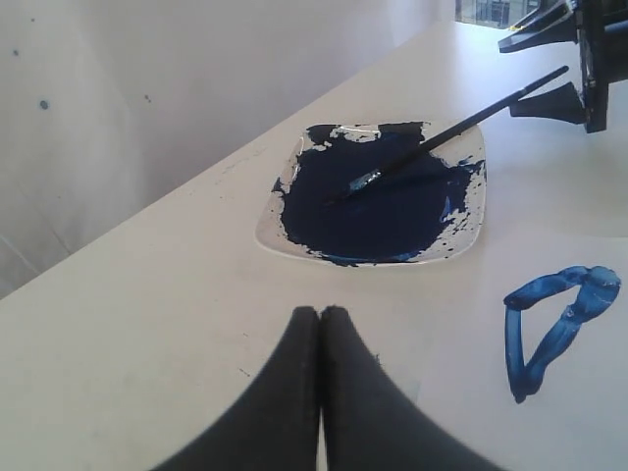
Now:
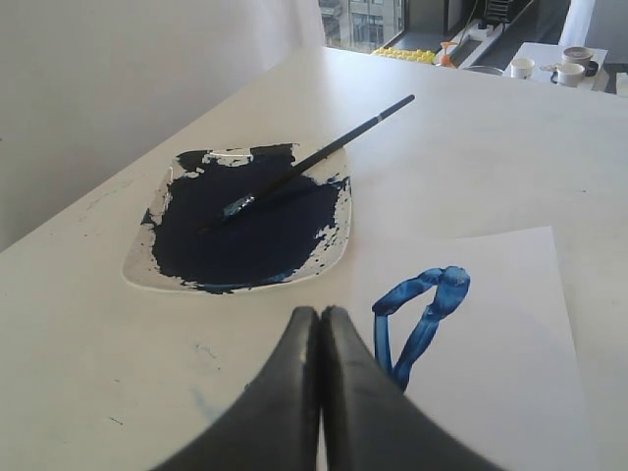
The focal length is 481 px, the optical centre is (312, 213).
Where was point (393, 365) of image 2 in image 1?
[526, 364]
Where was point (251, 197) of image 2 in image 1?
[378, 173]
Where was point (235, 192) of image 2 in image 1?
[361, 168]
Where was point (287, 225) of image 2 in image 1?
[415, 205]
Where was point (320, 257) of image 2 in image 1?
[448, 241]
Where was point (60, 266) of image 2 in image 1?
[198, 223]
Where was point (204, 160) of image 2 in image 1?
[332, 134]
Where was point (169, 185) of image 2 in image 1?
[298, 157]
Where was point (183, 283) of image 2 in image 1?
[308, 251]
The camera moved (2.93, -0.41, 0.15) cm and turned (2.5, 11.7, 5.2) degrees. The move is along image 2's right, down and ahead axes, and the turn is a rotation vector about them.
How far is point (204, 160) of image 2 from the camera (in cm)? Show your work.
In image 1: (332, 134)
Lens distortion: small
Corrected for the turn = (332, 134) rotated by (-2.5, -11.7, -5.2) degrees = (227, 158)
Disparity in x = 227 - 204 = 23 px
Pixels from centre = 227 - 312 = -85 px
Depth = (focal length * move right - pixels from centre * move ahead) / disparity = (481 * 2.93 - (-85) * 0.15) / 23 = (1409.33 - (-12.75)) / 23 = 1422.08 / 23 = 61.8 cm
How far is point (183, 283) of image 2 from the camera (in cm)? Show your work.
In image 1: (308, 251)
Lens distortion: small
Corrected for the turn = (308, 251) rotated by (-2.5, -11.7, -5.2) degrees = (213, 278)
Disparity in x = 213 - 183 = 30 px
Pixels from centre = 213 - 312 = -99 px
Depth = (focal length * move right - pixels from centre * move ahead) / disparity = (481 * 2.93 - (-99) * 0.15) / 30 = (1409.33 - (-14.85)) / 30 = 1424.18 / 30 = 47.5 cm
